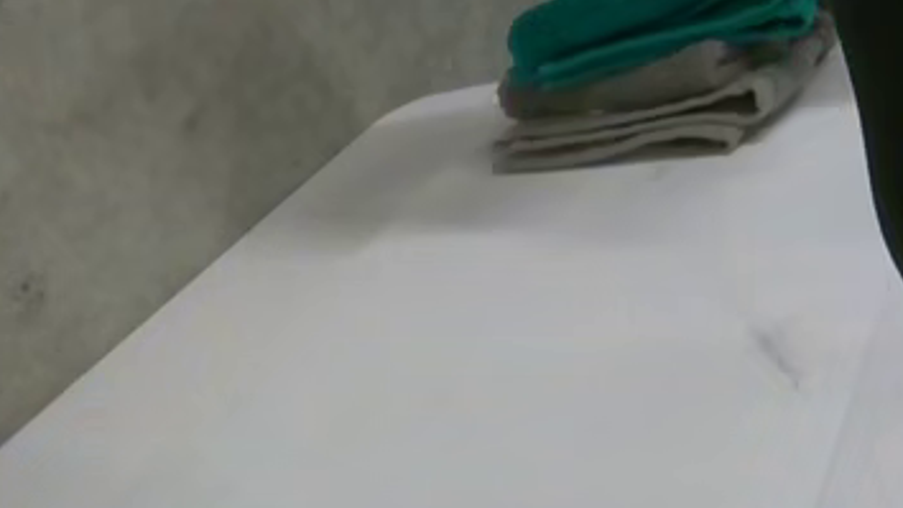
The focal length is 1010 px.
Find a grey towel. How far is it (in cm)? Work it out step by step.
Pixel: (707, 123)
Endpoints: (525, 170), (814, 71)
Apparent size = √((814 − 525)² + (170 − 71)²) = 305 px
Real size ≈ 19.6 cm
Distance from the camera = focal length × real size / apparent size = 1010 × 19.6 / 305 = 64.9 cm
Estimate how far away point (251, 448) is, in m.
0.525
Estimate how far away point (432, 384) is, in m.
0.507
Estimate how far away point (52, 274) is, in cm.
72.5
